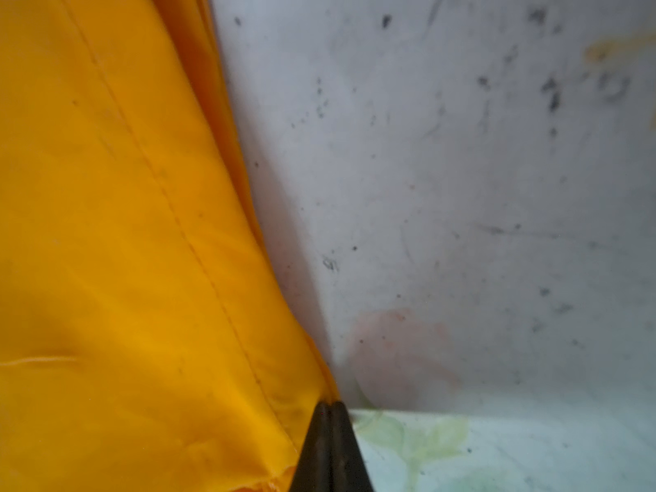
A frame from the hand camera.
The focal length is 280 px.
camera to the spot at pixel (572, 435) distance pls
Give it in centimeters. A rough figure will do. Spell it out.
Eight centimetres

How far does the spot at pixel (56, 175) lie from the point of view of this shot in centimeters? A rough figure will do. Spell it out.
Eight centimetres

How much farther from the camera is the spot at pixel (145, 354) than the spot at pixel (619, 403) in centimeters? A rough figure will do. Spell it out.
Two centimetres

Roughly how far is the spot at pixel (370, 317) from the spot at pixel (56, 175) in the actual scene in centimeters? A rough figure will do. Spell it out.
Ten centimetres

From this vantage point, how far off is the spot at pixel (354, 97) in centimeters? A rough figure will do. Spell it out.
Seven centimetres

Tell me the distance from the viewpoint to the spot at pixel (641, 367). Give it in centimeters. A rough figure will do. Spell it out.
Seven centimetres

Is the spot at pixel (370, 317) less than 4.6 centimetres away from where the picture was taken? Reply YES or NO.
NO

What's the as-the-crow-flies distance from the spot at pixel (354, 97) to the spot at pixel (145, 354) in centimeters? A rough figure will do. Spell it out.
Ten centimetres

